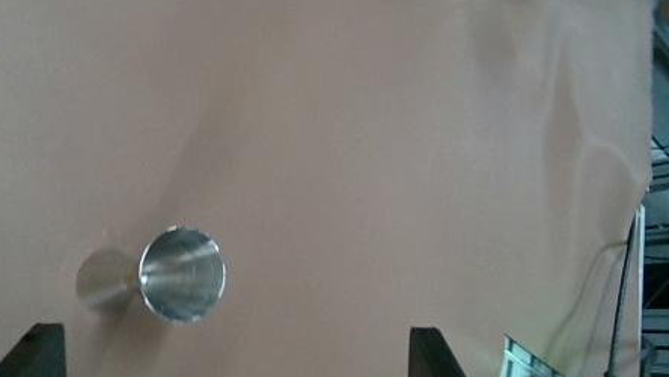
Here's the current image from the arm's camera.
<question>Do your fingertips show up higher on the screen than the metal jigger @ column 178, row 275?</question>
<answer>no</answer>
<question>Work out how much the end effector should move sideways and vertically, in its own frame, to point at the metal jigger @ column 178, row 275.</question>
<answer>left by 4.1 cm, down by 3.4 cm</answer>
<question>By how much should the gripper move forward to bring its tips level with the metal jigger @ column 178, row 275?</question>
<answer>14.1 cm</answer>
